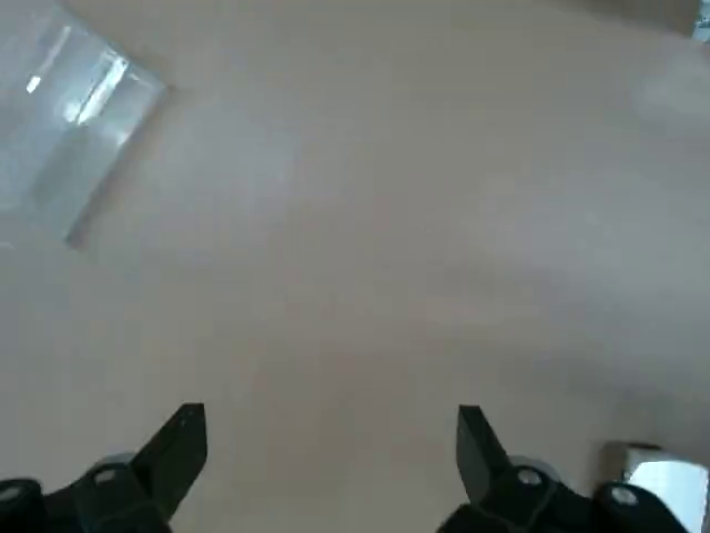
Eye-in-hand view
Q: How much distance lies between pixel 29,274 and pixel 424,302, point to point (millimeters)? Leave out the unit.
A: 488
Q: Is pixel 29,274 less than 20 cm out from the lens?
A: No.
